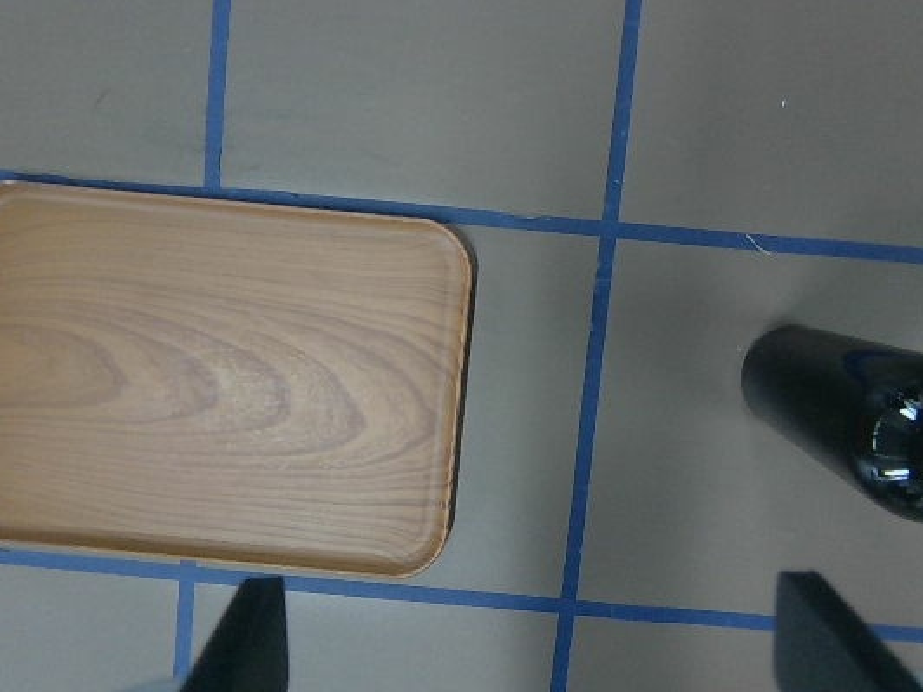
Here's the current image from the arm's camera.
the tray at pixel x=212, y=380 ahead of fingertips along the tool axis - 13 inches
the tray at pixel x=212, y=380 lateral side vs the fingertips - left
